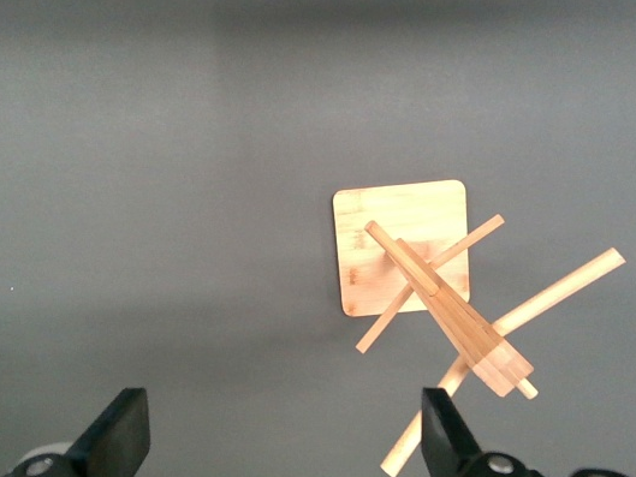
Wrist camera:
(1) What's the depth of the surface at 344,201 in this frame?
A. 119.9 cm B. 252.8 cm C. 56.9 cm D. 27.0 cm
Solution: C.
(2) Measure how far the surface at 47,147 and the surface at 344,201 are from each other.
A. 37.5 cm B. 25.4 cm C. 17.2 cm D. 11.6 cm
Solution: A.
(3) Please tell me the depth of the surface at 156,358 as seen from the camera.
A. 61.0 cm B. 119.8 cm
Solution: A.
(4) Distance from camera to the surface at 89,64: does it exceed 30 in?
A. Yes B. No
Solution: B.
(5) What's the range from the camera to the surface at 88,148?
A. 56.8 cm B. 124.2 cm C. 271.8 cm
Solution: A.
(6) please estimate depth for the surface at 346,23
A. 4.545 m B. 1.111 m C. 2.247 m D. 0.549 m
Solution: D.
